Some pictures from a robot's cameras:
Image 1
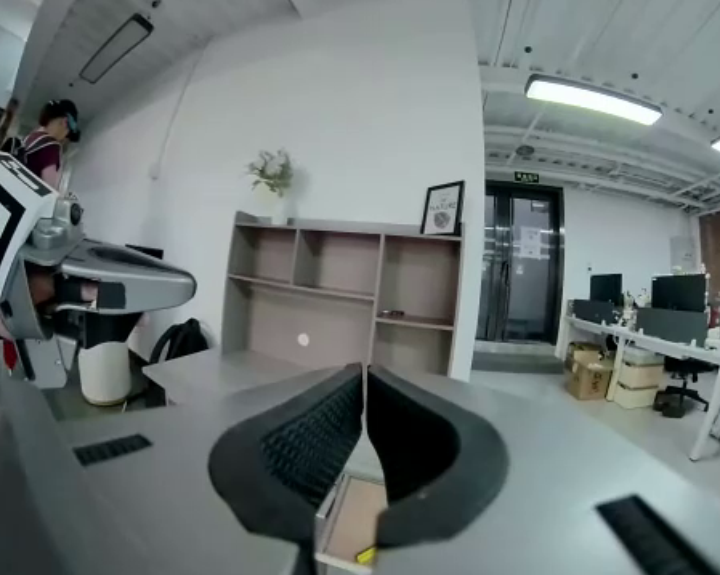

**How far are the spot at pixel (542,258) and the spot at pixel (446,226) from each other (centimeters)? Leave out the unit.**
368.0

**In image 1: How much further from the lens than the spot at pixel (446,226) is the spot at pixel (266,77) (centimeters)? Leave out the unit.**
25.7

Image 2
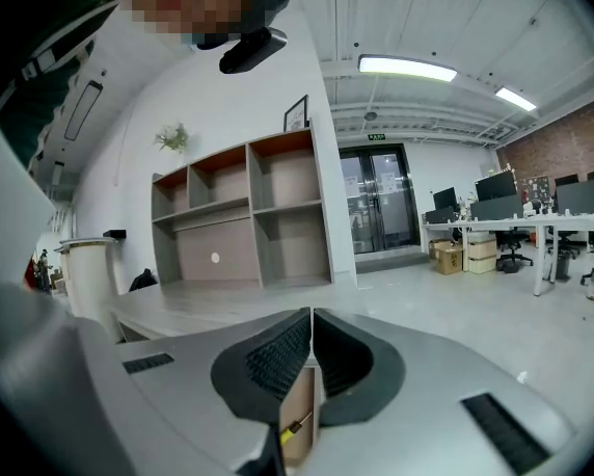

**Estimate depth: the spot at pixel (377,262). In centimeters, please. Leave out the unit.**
330.7

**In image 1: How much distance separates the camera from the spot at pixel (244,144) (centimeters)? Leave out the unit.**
108.8

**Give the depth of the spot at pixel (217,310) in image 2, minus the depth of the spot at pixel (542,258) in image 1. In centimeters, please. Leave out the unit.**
-290.5

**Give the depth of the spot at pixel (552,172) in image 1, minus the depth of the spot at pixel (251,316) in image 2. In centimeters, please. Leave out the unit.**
242.5

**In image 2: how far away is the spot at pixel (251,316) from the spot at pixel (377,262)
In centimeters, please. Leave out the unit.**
356.2

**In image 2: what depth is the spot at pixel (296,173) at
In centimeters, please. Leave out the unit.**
65.6

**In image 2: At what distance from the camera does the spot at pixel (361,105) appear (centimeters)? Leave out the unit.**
191.2

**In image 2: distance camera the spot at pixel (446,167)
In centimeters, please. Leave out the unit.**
275.2

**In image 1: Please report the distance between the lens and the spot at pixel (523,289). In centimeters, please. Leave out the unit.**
344.6

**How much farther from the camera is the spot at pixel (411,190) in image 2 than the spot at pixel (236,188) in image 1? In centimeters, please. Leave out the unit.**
197.0

